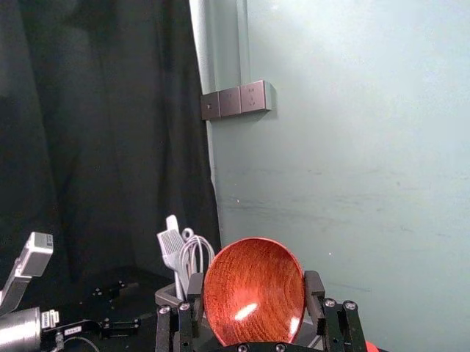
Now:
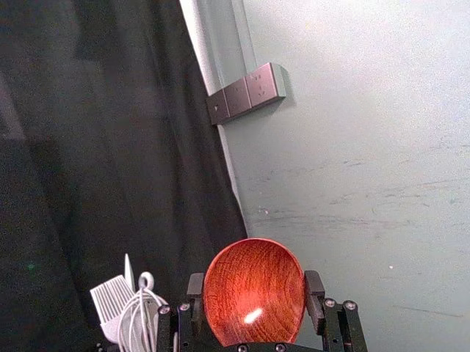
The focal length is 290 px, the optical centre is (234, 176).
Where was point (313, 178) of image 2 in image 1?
[282, 179]
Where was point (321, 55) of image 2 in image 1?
[305, 84]
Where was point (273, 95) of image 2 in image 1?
[262, 107]
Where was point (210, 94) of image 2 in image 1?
[204, 93]
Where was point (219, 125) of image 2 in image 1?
[208, 121]
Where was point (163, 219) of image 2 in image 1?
[148, 195]
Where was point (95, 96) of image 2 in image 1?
[105, 76]
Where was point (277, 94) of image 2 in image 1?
[265, 107]
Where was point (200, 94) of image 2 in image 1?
[195, 91]
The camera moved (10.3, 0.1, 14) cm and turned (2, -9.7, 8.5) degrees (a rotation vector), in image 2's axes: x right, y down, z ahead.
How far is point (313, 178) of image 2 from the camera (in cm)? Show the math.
In image 1: (282, 179)
Lens distortion: small
Corrected for the turn = (282, 179) rotated by (-2, 9.7, -8.5) degrees = (335, 178)
Parallax in x = 335 - 313 = 22 px
Pixels from centre = 335 - 234 = 101 px
Depth = (focal length * move right - pixels from centre * move ahead) / parallax = (290 * 10.3 - 101 * 14) / 22 = (2987 - 1414) / 22 = 1573 / 22 = 71.5 cm
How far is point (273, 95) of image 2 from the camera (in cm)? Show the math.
In image 1: (262, 107)
Lens distortion: small
Corrected for the turn = (262, 107) rotated by (-2, 9.7, -8.5) degrees = (302, 109)
Parallax in x = 302 - 273 = 29 px
Pixels from centre = 302 - 234 = 68 px
Depth = (focal length * move right - pixels from centre * move ahead) / parallax = (290 * 10.3 - 68 * 14) / 29 = (2987 - 952) / 29 = 2035 / 29 = 70.2 cm
